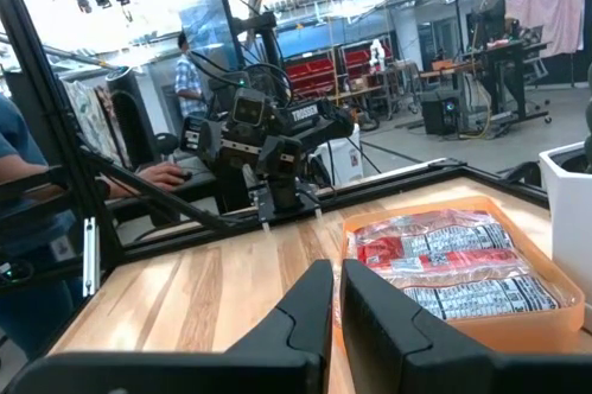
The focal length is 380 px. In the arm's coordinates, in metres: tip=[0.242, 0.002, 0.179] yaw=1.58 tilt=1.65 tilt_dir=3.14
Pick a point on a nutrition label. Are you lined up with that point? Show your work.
Nutrition label: pixel (483, 298)
Going straight down, the gripper lands: below the image
Error right in the image ≈ 0.105 m
Error up in the image ≈ 0.169 m
Image right, in the arm's axes = (cos(yaw), sin(yaw)) = (cos(1.58), sin(1.58)) = (-0.009, 1.000)
Image up, in the arm's axes = (-sin(yaw), cos(yaw)) = (-1.000, -0.009)
Move = error right × image right + error up × image up = 0.105 × (-0.009, 1.000) + 0.169 × (-1.000, -0.009) = (-0.170, 0.103) m
Goal = tip + move = (0.242, 0.002) + (-0.170, 0.103) = (0.072, 0.105) m
Length of the move = √((-0.170)² + 0.103²) = 0.199 m
Lined up (within 0.02 m)? 0.199 ≥ 0.02, so no
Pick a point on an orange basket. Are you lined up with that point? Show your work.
Orange basket: pixel (541, 331)
Going straight down, the gripper lands: below the image
Error right in the image ≈ 0.132 m
Error up in the image ≈ 0.141 m
Image right, in the arm's axes = (cos(yaw), sin(yaw)) = (cos(1.58), sin(1.58)) = (-0.009, 1.000)
Image up, in the arm's axes = (-sin(yaw), cos(yaw)) = (-1.000, -0.009)
Move = error right × image right + error up × image up = 0.132 × (-0.009, 1.000) + 0.141 × (-1.000, -0.009) = (-0.142, 0.131) m
Goal = tip + move = (0.242, 0.002) + (-0.142, 0.131) = (0.100, 0.133) m
Length of the move = √((-0.142)² + 0.131²) = 0.193 m
Lined up (within 0.02 m)? 0.193 ≥ 0.02, so no
